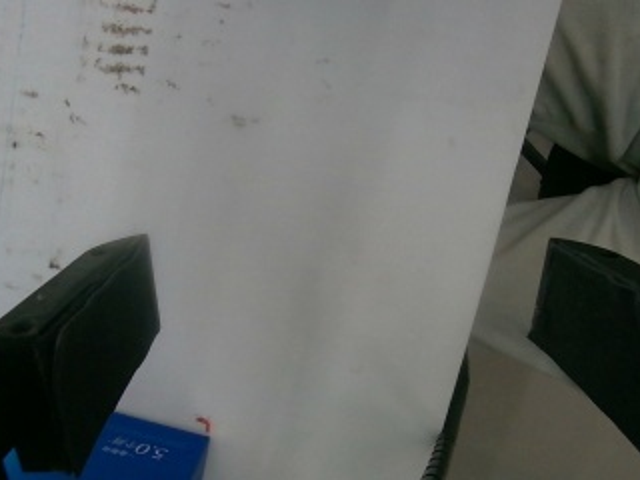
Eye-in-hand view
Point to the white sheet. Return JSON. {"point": [279, 201]}
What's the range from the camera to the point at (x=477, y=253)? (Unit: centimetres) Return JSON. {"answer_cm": 26.1}
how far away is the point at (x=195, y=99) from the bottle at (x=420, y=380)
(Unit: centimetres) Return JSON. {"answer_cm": null}
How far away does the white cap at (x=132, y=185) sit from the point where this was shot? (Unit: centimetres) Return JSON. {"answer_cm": null}
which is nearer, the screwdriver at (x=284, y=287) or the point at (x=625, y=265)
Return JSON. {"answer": null}
